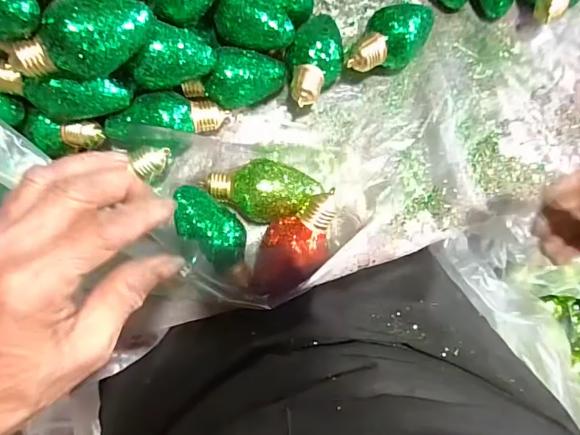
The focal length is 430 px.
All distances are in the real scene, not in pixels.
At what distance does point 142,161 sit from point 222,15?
0.456 ft

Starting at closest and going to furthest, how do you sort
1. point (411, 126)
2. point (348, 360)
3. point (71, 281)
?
point (71, 281) < point (348, 360) < point (411, 126)

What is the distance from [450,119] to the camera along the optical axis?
1.289 ft

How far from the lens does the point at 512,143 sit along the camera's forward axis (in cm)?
39.0

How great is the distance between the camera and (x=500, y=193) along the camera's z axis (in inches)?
15.00

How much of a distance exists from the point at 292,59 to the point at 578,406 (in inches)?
19.18

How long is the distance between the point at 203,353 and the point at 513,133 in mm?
341

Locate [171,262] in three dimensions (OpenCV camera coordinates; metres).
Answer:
(-0.058, 0.022, 0.208)

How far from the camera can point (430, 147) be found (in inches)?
15.31

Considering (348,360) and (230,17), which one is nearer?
(348,360)

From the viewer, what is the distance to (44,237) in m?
0.173

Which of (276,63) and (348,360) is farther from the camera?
(276,63)

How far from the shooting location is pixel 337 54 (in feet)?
1.238

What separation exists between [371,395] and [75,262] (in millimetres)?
167

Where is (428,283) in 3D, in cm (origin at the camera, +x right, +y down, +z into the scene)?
(12.4, 5.9, 37.7)

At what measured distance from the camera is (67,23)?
28.3cm

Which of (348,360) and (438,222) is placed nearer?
(348,360)

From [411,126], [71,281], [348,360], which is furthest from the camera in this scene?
[411,126]

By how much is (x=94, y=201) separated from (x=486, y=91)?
14.33 inches

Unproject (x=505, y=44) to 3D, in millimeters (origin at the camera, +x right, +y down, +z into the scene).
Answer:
(211, -169, 415)

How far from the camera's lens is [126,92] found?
13.61 inches

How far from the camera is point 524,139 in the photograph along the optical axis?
1.283 ft

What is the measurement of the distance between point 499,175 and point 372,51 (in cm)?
16.0
